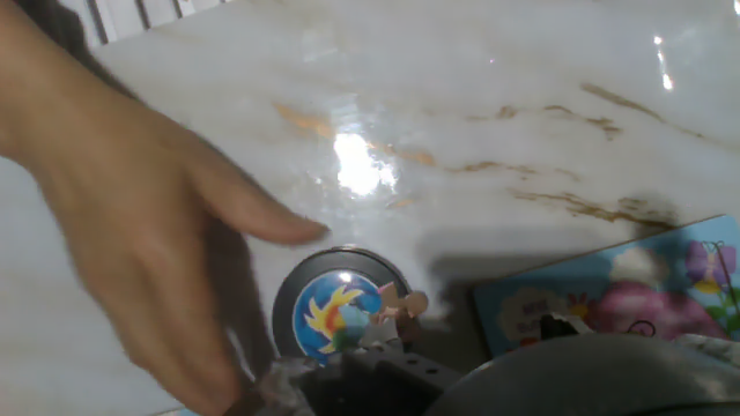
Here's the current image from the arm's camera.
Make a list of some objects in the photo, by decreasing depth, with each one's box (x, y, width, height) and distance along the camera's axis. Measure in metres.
colorful picture book: [474, 216, 266, 140]; 0.287 m
wooden puzzle piece: [378, 283, 22, 30]; 0.264 m

